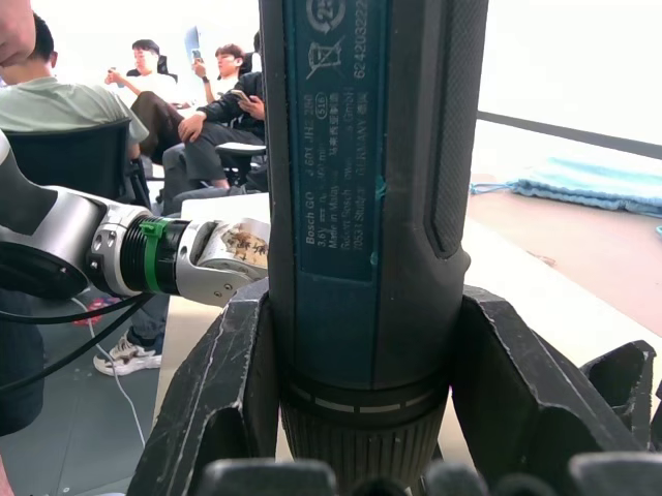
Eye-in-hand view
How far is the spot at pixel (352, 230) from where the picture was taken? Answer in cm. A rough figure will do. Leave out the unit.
6
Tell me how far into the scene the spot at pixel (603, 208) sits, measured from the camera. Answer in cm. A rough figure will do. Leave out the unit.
58
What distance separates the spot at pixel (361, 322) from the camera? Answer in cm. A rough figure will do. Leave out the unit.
7
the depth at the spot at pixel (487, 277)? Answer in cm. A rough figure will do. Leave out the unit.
41
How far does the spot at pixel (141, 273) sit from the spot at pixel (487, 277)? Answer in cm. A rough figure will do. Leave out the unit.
32
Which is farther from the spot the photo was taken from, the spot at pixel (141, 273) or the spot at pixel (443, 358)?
spot at pixel (141, 273)
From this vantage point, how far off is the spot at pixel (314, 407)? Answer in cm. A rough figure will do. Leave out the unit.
8
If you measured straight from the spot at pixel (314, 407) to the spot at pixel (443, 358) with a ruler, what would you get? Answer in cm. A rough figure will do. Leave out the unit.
3
